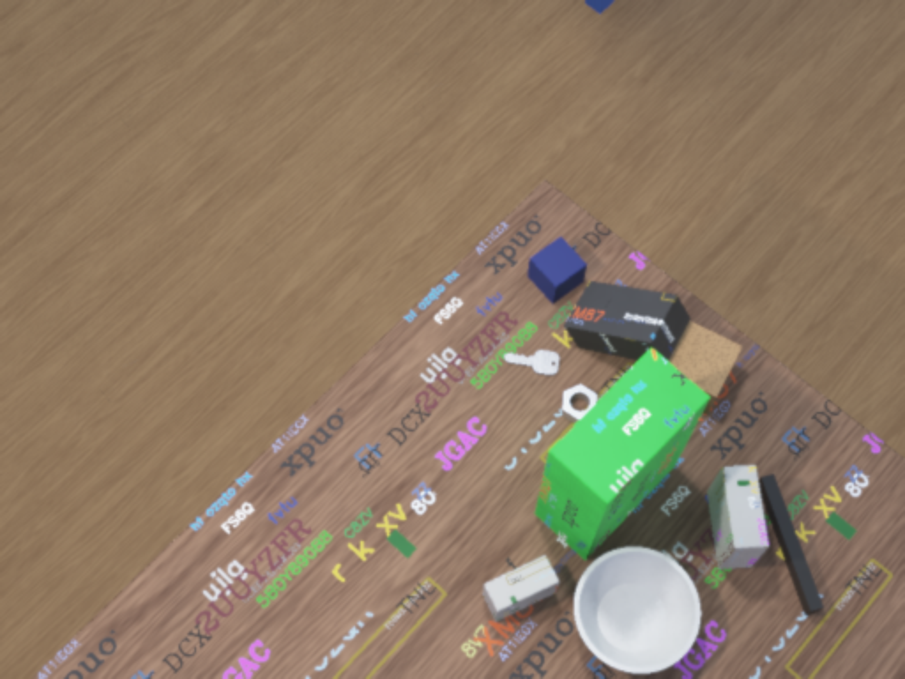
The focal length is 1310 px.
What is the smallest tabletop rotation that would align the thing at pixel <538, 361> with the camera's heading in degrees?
About 82 degrees.

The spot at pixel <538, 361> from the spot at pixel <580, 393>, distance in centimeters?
About 4.5 centimetres.

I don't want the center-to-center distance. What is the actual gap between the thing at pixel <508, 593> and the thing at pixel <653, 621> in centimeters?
About 1.3 centimetres.

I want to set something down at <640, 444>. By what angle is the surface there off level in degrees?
About 0 degrees.

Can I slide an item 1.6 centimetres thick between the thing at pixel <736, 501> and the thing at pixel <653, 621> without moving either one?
Yes.

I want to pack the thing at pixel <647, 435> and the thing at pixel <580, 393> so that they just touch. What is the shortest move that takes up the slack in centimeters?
About 2.0 centimetres.

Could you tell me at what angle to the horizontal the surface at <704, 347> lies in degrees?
About 0 degrees.

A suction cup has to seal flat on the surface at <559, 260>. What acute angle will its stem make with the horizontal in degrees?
About 90 degrees.

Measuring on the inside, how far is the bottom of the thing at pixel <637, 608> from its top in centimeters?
About 2.9 centimetres.

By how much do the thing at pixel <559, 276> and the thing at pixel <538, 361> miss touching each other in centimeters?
About 4.4 centimetres.

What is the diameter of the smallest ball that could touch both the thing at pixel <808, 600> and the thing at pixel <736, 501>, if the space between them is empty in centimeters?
About 1.5 centimetres.

